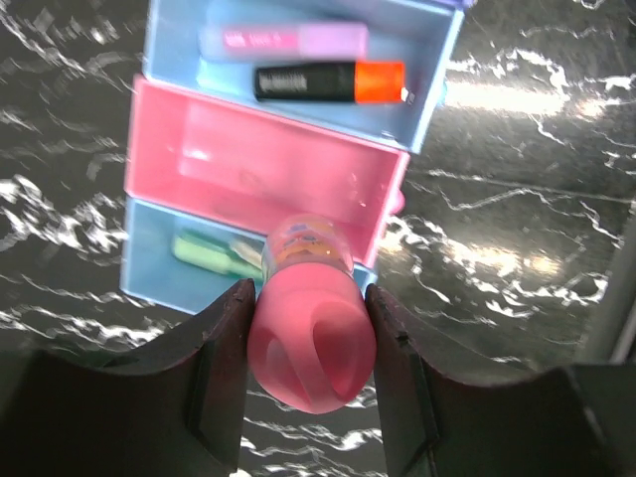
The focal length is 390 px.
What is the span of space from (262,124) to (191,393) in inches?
10.13

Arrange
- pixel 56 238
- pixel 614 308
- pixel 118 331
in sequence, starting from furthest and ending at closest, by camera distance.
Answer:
pixel 118 331 → pixel 56 238 → pixel 614 308

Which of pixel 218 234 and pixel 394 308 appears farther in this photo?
pixel 218 234

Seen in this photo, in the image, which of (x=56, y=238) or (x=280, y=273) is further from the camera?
(x=56, y=238)

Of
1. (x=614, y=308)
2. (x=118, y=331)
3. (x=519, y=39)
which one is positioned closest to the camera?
(x=519, y=39)

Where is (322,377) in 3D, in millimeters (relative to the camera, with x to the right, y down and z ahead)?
(1, 40, 116)

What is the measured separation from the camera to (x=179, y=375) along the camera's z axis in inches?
2.47

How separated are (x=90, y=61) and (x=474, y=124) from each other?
30.0 cm

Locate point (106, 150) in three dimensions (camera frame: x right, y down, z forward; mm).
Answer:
(-178, -77, 323)

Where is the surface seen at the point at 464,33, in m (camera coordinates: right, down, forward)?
(0.100, -0.144, 0.265)

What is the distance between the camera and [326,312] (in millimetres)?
121

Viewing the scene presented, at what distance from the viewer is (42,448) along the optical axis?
0.120 feet

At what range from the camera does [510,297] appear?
31.9cm

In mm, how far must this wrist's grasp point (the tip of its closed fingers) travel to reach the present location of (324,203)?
169

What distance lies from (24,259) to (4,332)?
0.09 metres

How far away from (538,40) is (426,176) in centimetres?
11.6

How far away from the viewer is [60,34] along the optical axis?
0.30 meters

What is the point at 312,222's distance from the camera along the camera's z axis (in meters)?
0.18

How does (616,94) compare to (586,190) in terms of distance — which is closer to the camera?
(616,94)

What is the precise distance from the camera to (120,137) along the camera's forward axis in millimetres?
318

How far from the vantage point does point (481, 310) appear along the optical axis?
0.33 meters

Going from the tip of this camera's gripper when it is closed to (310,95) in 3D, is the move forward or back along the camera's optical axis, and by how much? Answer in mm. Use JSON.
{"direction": "forward", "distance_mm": 123}

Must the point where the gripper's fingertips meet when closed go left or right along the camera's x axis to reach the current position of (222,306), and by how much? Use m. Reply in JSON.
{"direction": "left", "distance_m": 0.027}

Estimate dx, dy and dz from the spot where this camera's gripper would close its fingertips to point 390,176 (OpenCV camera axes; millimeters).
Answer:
(45, -59, 88)

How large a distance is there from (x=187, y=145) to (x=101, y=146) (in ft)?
0.26

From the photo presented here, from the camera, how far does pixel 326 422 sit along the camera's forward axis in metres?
0.38

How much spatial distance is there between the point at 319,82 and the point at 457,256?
0.565 ft
